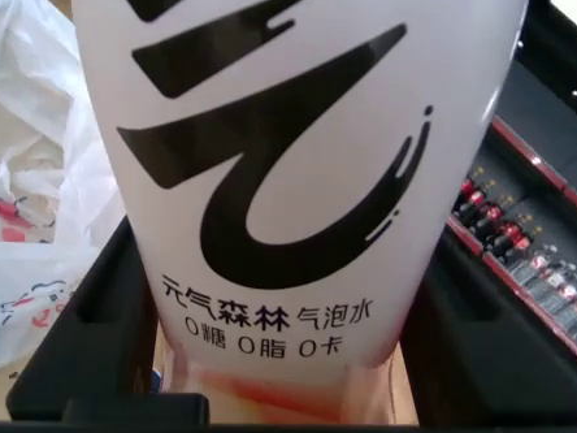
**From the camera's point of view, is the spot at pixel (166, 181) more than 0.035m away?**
Yes.

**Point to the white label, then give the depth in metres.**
(281, 172), 0.059m

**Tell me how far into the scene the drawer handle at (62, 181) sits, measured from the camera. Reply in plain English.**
I can't find the drawer handle in this picture.

